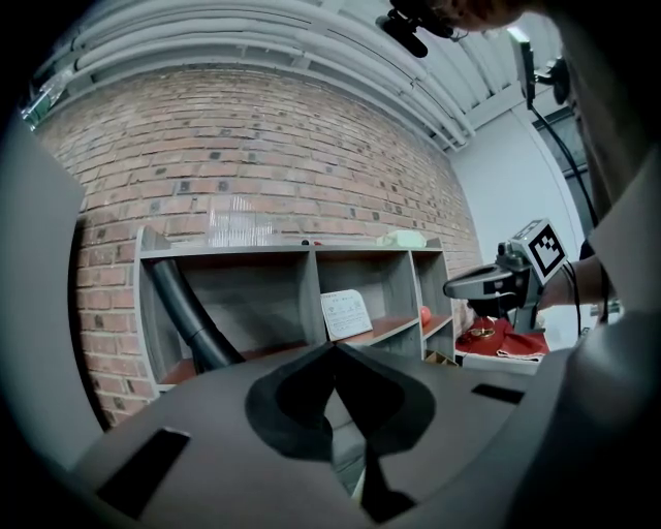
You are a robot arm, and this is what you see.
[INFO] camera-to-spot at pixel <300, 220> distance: 0.451 m
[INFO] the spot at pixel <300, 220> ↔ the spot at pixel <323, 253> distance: 0.178 m
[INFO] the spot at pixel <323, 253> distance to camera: 0.334 m
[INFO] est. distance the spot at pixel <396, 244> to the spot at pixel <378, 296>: 0.187 m
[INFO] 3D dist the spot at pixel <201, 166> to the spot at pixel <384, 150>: 0.889 m
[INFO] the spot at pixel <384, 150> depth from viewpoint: 0.751 m
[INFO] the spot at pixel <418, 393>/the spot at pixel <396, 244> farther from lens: The spot at pixel <396, 244>
